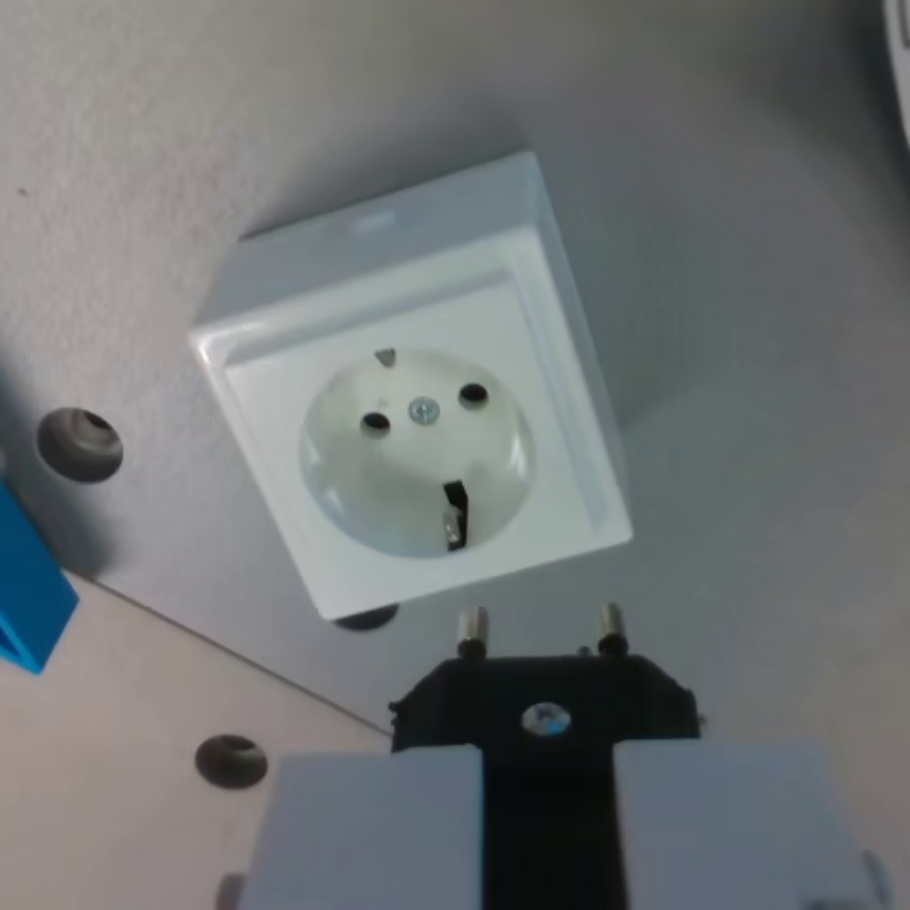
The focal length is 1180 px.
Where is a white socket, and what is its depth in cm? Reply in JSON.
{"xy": [395, 351], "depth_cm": 19.5}
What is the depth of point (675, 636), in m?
0.27
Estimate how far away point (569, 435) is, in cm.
19.4
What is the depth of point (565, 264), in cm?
22.1
